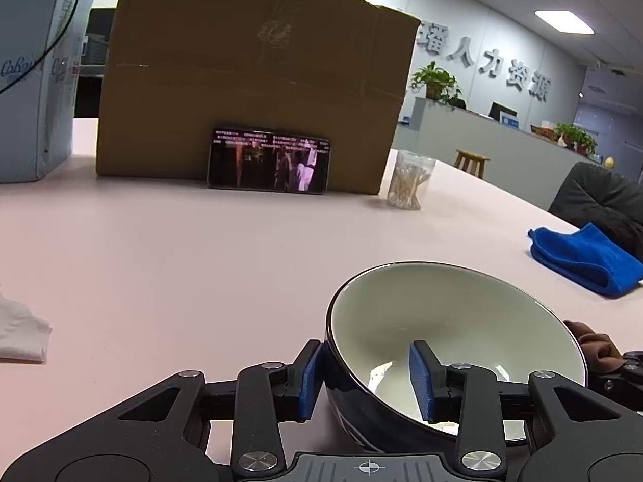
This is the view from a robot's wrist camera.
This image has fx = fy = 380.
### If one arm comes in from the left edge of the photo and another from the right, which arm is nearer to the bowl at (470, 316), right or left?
right

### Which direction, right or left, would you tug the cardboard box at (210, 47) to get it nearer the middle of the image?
right

